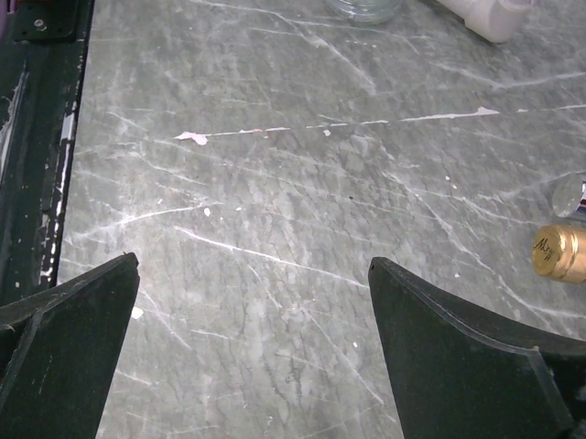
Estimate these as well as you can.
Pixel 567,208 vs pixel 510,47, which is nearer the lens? pixel 567,208
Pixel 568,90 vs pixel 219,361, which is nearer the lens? pixel 219,361
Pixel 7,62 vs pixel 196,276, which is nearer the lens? pixel 196,276
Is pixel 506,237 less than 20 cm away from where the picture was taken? No
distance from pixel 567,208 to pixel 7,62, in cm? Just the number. 55.6
